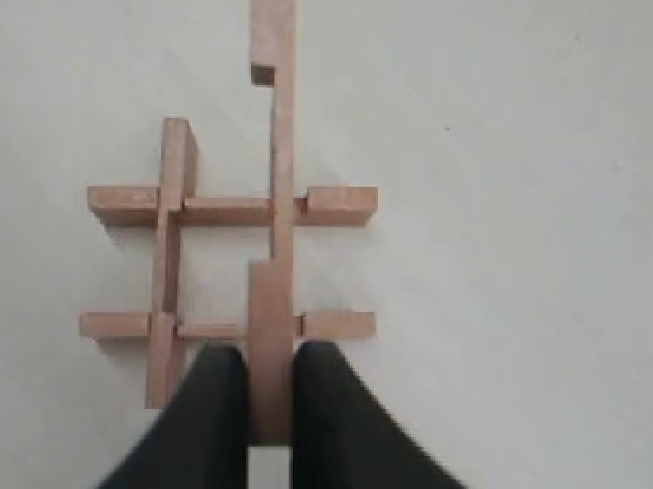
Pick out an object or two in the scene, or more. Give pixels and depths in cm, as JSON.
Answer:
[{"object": "wooden lattice puzzle", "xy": [205, 267], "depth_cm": 24.2}]

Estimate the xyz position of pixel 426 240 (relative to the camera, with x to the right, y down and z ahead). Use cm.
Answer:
(2.9, -0.1, 25.1)

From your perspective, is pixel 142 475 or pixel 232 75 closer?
pixel 142 475

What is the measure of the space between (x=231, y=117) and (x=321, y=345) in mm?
144

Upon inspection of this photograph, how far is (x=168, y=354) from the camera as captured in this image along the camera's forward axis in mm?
215

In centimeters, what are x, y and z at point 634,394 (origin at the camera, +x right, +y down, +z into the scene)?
(8.5, 4.1, 25.1)

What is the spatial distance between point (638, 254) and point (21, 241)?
17.6 centimetres

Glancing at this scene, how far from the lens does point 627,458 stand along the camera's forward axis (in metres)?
0.248

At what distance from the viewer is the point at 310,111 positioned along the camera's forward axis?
25.3cm

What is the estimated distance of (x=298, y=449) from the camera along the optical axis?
101mm

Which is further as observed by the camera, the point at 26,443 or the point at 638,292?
the point at 638,292

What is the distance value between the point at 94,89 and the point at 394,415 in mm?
128

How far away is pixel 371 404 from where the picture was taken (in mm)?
99

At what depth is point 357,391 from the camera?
10.2cm

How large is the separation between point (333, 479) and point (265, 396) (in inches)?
1.26

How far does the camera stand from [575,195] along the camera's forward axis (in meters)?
0.258

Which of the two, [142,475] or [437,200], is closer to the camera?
[142,475]

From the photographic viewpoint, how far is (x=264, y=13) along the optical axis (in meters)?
0.116
